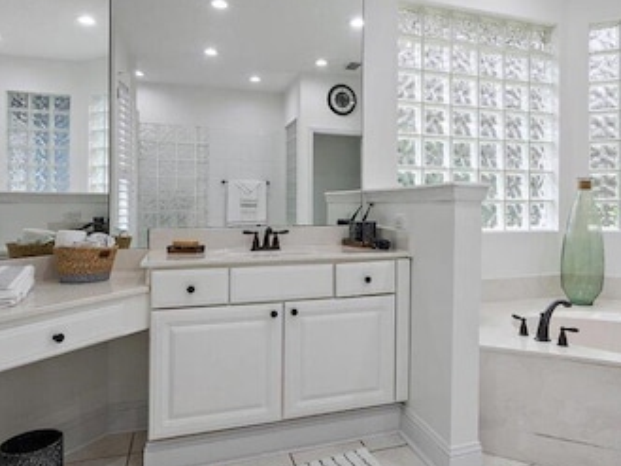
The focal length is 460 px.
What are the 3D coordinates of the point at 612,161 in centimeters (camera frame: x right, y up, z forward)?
(195, 46, 276)

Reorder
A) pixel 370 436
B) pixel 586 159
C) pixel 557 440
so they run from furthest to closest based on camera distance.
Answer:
pixel 586 159, pixel 370 436, pixel 557 440

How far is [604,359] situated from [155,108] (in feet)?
7.46

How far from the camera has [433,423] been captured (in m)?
1.88

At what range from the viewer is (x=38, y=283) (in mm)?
1993

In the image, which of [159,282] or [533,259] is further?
[533,259]

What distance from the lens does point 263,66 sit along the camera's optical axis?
2.45 m

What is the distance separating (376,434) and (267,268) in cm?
96

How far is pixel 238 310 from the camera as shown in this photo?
1895 mm

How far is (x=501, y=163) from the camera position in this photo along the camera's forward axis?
2.86 metres

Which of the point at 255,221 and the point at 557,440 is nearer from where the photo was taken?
the point at 557,440

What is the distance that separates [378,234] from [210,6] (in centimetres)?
143

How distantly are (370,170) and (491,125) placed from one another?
36.2 inches

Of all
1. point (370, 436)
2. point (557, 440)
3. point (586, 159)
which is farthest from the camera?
point (586, 159)

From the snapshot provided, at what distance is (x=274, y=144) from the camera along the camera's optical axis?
2465 millimetres

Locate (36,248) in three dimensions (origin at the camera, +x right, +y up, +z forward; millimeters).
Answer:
(-1107, -61, 2047)

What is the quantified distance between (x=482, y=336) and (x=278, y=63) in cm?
172

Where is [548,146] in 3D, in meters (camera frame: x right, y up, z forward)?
(1.59, 0.58, 2.90)

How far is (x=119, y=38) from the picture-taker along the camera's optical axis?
7.33ft

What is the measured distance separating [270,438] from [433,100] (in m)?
2.07

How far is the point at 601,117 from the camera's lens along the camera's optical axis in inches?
109

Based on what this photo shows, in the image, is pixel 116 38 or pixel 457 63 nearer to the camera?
pixel 116 38

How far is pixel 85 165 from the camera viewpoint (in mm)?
2139
